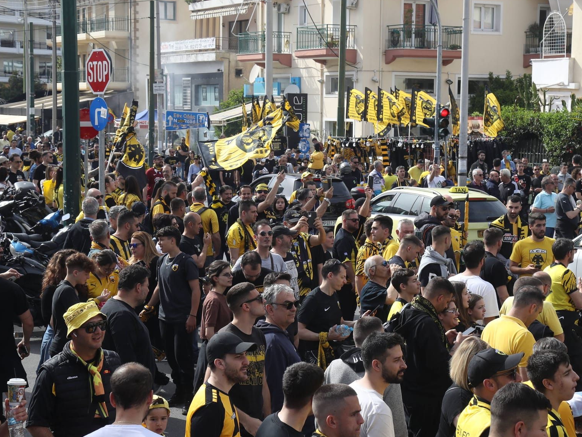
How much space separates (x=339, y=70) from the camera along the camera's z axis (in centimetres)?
2690

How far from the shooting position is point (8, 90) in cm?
7656

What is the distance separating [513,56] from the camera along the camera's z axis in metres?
38.9

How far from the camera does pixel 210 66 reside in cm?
4986

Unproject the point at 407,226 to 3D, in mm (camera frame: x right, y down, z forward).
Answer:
(1254, 88, 8475)

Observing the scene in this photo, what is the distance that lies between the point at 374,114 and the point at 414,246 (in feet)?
62.6

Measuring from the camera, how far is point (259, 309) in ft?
18.1

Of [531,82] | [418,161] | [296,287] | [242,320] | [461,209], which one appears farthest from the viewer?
[531,82]

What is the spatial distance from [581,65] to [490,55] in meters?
7.24

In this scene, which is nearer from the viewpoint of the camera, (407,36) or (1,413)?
(1,413)

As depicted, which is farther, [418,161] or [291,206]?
[418,161]

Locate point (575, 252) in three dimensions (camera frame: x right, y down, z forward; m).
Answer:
(4.13, 0.49, 11.47)

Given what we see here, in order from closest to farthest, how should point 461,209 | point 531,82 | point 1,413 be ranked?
point 1,413 → point 461,209 → point 531,82

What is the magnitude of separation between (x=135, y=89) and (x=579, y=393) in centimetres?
5862

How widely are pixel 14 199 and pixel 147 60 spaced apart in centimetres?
4862

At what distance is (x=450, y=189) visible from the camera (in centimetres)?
1333

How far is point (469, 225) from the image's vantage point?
1267 centimetres

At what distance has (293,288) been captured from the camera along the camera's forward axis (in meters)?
8.11

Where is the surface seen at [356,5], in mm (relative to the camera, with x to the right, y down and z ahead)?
(3041, -9828, 36391)

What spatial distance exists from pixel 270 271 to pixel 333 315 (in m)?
1.02

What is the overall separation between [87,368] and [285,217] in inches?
264

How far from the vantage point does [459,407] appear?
4.78 meters

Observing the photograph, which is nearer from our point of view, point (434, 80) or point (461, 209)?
point (461, 209)
